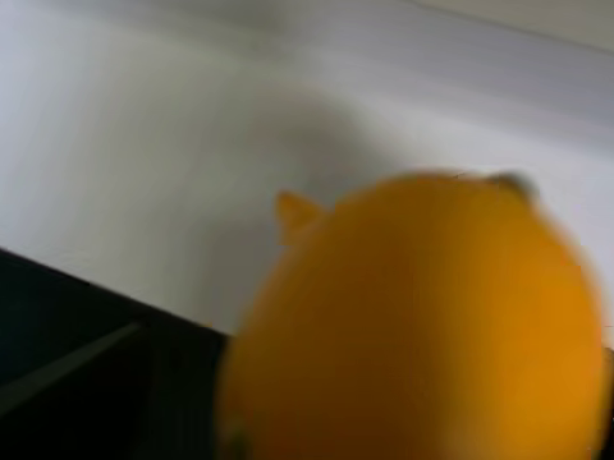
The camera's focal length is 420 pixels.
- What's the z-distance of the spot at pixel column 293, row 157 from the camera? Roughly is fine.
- Approx. 20 cm.
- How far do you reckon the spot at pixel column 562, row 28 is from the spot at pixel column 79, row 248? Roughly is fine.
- Approx. 26 cm.
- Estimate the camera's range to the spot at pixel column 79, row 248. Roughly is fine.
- Approx. 20 cm.
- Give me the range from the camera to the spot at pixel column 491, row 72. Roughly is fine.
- Approx. 20 cm.
